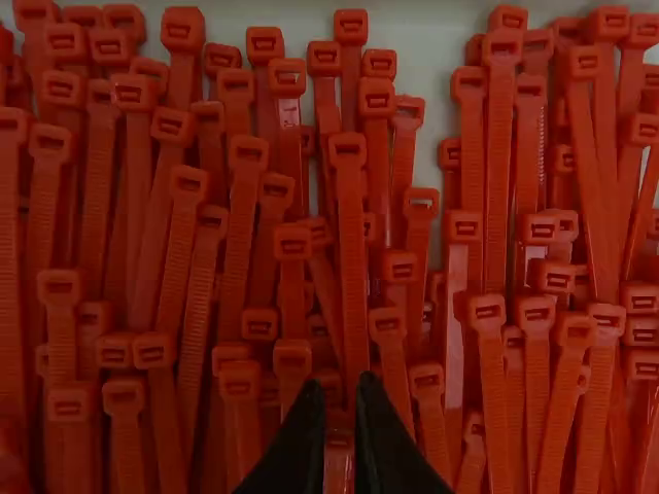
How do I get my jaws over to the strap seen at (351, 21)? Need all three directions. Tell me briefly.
3 mm to the right, 81 mm up and 54 mm forward, relative to the hand.
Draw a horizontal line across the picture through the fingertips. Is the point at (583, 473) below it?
Yes.
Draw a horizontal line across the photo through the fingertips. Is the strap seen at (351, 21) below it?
No.
